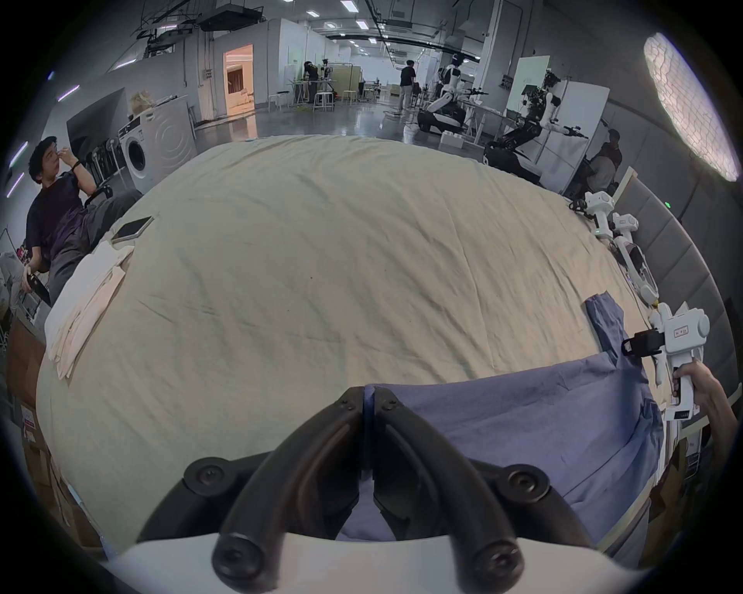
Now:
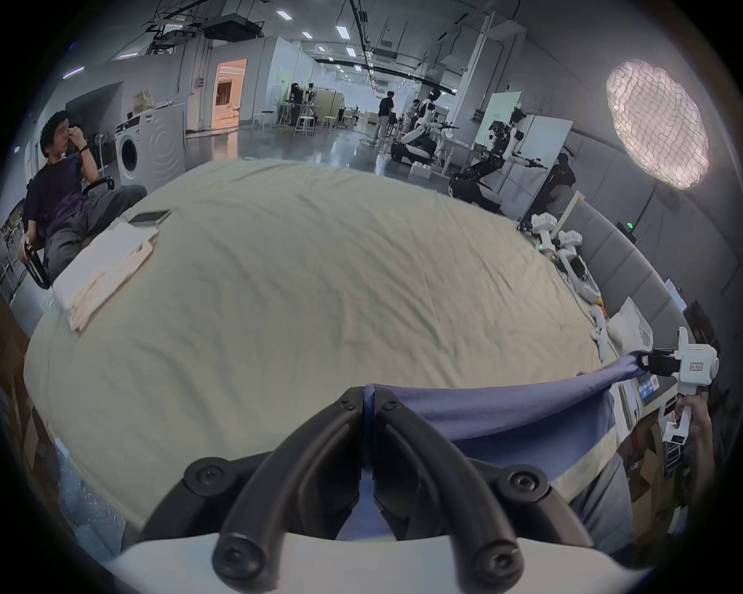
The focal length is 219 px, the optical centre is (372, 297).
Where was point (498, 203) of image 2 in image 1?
[538, 175]
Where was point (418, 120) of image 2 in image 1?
[444, 87]
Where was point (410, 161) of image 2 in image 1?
[439, 131]
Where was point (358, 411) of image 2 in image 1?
on the gripper
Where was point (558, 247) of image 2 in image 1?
[615, 233]
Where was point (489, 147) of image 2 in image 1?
[524, 114]
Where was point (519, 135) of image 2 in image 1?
[555, 100]
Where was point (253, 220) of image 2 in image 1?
[235, 218]
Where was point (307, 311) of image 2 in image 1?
[289, 374]
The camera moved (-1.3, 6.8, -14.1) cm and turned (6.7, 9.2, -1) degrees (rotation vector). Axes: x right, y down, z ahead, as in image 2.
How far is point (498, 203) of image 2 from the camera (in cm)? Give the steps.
Match in image 1: (538, 175)
Lens distortion: too large to triangulate
Depth by eye ~ 234.0 cm
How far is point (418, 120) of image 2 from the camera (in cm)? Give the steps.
Match in image 1: (444, 87)
Lens distortion: too large to triangulate
Depth by eye ~ 285.4 cm
